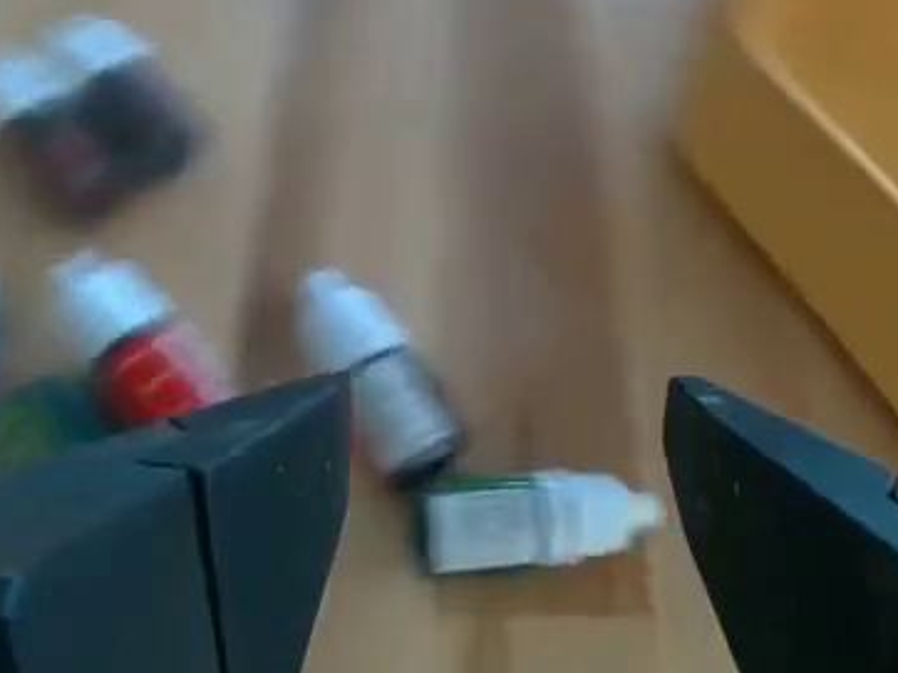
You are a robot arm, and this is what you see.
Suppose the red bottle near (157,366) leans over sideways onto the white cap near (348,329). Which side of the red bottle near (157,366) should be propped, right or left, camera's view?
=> Right
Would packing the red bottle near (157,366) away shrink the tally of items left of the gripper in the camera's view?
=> Yes
